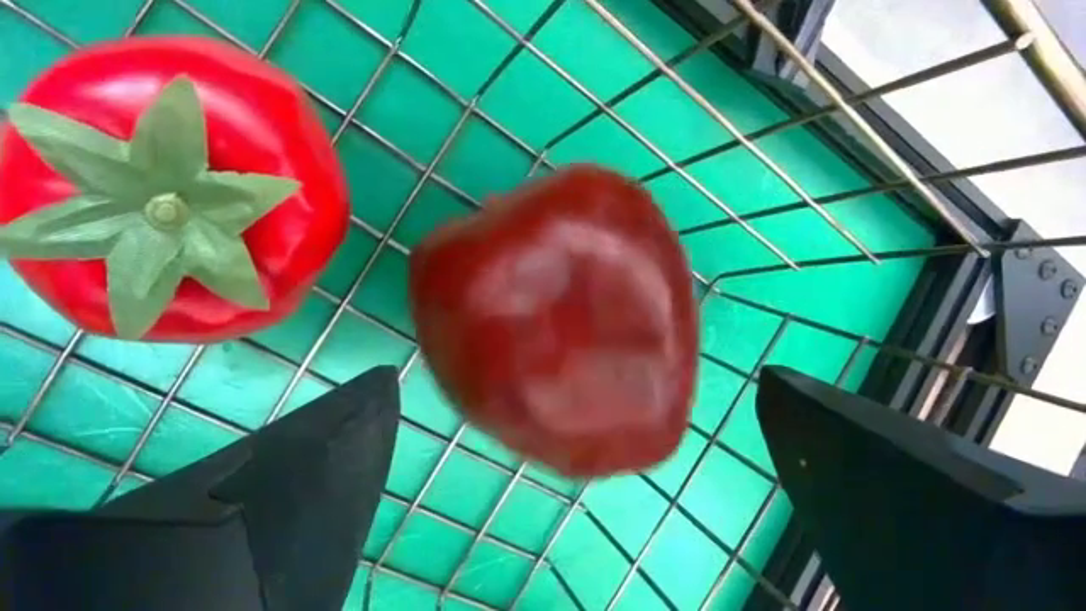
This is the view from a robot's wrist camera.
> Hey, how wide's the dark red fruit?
Approx. 0.07 metres
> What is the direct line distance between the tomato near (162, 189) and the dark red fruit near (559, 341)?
Approx. 0.09 metres
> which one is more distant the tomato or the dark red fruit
The dark red fruit
